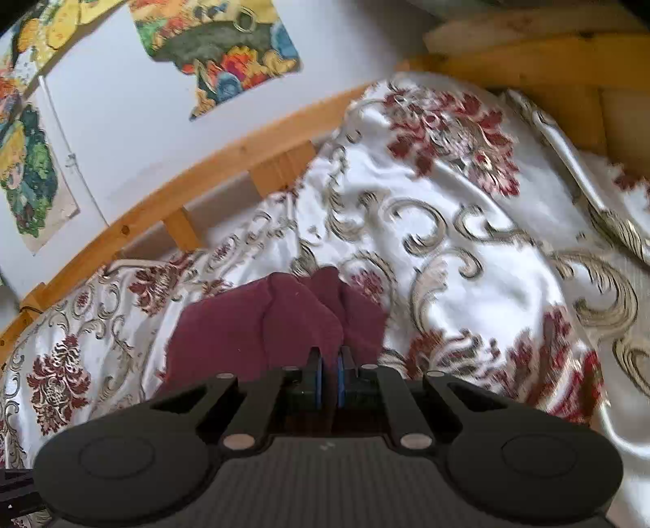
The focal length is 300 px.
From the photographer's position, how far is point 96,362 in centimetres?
39.0

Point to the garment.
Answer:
[260, 325]

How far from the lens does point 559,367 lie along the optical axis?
0.323ft

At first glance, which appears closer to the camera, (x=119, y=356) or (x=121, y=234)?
(x=119, y=356)

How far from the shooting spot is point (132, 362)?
376 mm

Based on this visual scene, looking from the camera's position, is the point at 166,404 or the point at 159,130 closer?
the point at 166,404

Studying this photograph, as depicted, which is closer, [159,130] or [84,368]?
[84,368]

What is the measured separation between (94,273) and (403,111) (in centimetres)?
66.2

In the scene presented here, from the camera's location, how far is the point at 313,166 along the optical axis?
1.405ft

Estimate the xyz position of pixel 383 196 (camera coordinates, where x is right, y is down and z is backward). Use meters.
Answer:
(0.053, -0.084, -0.285)

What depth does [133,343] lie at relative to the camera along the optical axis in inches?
16.34

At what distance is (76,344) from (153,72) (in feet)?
1.798

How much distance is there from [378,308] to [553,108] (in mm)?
299

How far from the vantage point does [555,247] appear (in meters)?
0.181

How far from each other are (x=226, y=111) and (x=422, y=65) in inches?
14.56

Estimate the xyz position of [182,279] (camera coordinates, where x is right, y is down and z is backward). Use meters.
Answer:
(-0.246, -0.005, -0.463)

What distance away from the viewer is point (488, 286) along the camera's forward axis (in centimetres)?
18.1

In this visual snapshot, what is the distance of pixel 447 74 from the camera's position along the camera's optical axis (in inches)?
14.94
